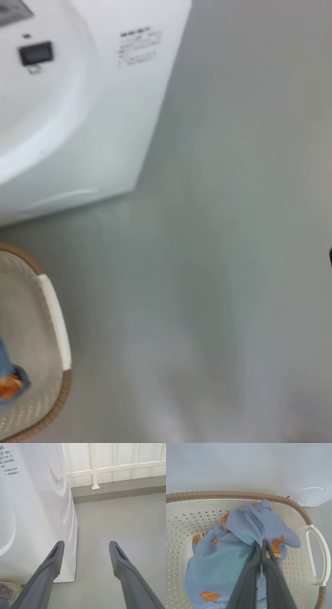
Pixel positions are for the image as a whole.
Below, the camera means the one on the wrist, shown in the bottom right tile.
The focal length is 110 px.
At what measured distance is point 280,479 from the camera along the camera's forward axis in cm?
21.7

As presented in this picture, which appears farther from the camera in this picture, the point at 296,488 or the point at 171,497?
the point at 296,488

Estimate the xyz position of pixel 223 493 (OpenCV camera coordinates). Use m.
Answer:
(-0.042, -0.054, 0.191)

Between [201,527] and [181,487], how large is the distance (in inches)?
3.90

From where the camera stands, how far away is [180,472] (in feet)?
0.568

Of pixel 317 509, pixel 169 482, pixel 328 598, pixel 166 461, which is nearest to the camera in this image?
pixel 166 461

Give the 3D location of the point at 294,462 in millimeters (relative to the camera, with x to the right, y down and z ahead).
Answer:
(72, -103, 171)

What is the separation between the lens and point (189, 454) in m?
0.144

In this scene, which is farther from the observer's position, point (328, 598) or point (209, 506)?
point (328, 598)

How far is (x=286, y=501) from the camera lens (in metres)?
0.212

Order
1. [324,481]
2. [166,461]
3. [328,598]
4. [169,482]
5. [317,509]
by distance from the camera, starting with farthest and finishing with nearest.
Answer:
[317,509], [328,598], [324,481], [169,482], [166,461]

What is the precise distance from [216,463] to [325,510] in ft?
1.351

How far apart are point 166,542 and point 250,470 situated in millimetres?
214

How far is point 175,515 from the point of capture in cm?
21.2

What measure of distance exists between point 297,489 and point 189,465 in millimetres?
225

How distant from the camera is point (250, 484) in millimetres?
225

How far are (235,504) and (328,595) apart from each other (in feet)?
1.293

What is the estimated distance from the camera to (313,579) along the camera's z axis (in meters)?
0.193

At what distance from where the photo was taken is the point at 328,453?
0.155m

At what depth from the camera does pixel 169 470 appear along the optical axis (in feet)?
0.546

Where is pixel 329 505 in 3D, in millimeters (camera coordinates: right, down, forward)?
(315, -80, 408)

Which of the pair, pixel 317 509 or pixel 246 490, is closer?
pixel 246 490

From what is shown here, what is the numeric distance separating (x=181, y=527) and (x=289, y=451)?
247 millimetres
